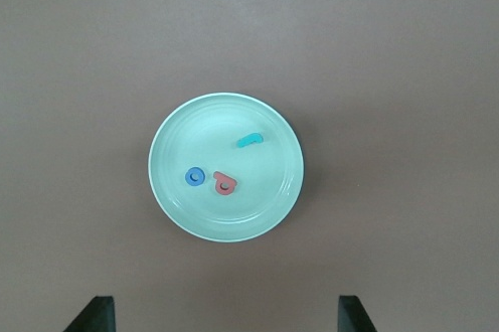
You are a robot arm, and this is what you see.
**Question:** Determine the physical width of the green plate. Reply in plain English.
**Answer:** 0.198 m or so.

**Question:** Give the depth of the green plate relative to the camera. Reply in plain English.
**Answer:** Around 0.508 m.

